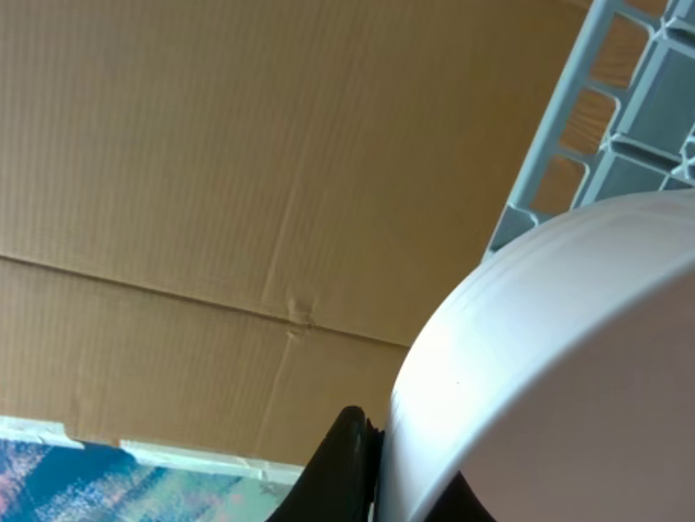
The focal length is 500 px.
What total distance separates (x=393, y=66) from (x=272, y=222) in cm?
18.6

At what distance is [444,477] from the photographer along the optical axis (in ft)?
0.202

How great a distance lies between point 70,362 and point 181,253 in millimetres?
182

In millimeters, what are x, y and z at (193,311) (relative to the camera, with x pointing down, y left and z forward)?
(52, 160, 527)

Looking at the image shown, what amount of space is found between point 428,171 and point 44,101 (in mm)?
346

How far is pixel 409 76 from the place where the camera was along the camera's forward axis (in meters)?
0.442

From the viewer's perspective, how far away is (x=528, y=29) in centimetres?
42.9

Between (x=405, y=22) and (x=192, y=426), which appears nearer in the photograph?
(x=405, y=22)

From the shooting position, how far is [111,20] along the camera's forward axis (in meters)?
0.414

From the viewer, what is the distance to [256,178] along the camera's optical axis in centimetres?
47.3

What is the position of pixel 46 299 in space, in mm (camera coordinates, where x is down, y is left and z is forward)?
(38, 302, 512)

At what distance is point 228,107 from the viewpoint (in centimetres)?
44.5

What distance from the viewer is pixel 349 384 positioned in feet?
1.896

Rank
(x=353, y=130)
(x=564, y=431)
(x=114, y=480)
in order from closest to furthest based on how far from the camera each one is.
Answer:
1. (x=564, y=431)
2. (x=353, y=130)
3. (x=114, y=480)

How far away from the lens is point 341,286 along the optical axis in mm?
525

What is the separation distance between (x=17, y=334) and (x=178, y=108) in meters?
0.296

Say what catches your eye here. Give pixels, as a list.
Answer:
- bowl (631, 362)

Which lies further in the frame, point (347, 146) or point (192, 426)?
point (192, 426)
